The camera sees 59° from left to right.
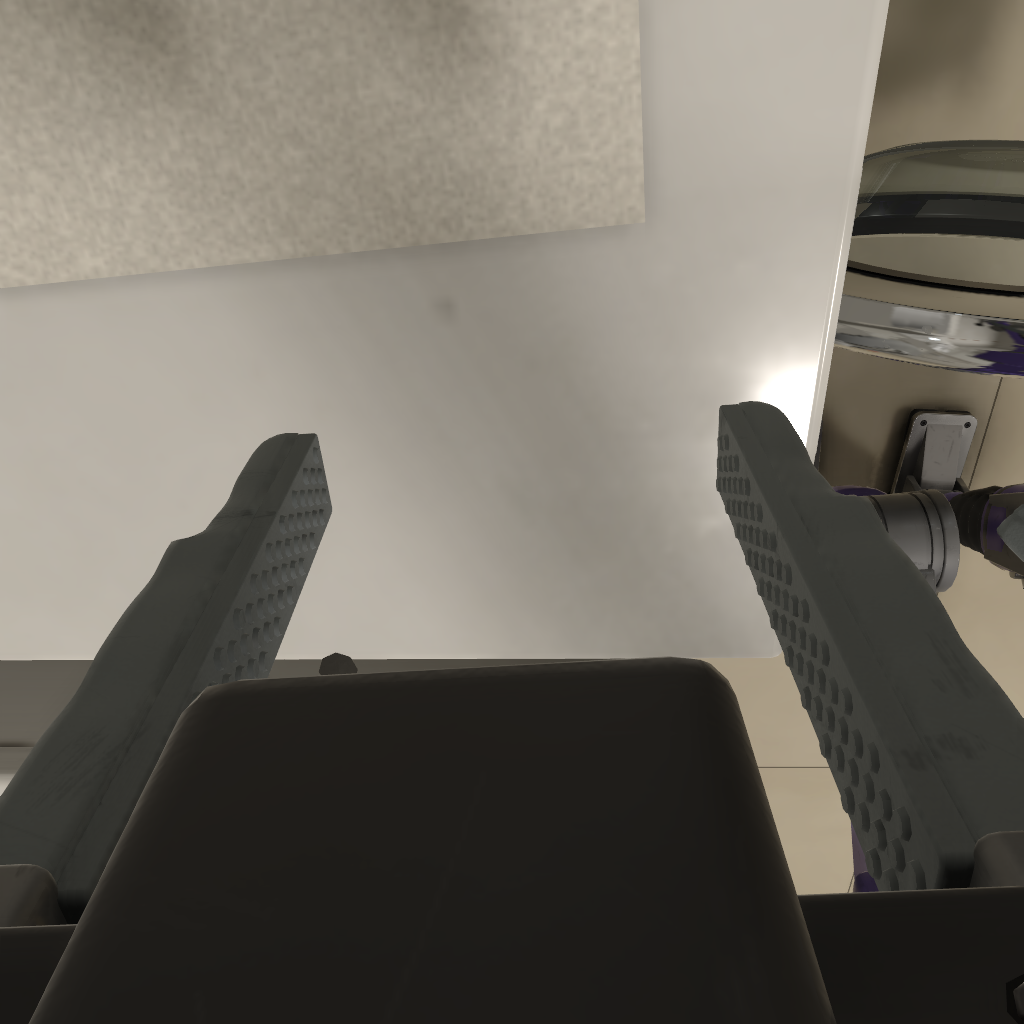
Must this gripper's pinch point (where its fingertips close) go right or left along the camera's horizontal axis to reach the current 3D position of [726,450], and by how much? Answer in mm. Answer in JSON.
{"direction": "right", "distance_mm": 36}

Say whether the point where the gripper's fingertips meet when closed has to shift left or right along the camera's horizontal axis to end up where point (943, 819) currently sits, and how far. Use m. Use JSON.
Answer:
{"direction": "right", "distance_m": 0.036}

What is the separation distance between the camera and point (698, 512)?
0.32 metres

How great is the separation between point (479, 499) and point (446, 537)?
0.065 feet

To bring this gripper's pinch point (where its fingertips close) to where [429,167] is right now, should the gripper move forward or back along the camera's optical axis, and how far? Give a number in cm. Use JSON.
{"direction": "forward", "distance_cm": 8.9}

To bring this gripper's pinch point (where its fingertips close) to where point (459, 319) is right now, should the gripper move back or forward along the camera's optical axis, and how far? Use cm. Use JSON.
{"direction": "forward", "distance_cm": 11.7}

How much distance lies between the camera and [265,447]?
160 mm

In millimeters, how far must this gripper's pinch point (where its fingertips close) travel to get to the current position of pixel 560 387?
132

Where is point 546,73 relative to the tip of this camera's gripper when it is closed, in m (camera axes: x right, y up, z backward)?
(0.008, 0.110, -0.077)

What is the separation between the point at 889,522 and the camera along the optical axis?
0.82 m

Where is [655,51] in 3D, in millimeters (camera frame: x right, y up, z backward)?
(40, 127, -248)

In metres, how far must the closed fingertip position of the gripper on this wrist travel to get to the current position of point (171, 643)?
0.08

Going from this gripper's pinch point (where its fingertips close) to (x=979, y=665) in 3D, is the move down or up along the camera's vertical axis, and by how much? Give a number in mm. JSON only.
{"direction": "down", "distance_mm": 26}

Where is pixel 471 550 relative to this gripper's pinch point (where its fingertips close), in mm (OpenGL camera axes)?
(-16, -24, -159)

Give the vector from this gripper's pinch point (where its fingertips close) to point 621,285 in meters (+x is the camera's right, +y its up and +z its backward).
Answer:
(0.033, 0.060, -0.111)

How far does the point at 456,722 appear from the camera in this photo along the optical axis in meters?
0.05

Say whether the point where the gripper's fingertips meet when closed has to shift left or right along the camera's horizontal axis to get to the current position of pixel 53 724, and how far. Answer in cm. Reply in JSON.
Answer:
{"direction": "left", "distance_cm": 5.2}

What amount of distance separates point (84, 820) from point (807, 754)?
1.56 metres

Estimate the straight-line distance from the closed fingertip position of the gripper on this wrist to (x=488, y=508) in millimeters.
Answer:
151

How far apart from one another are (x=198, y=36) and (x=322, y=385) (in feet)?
0.34
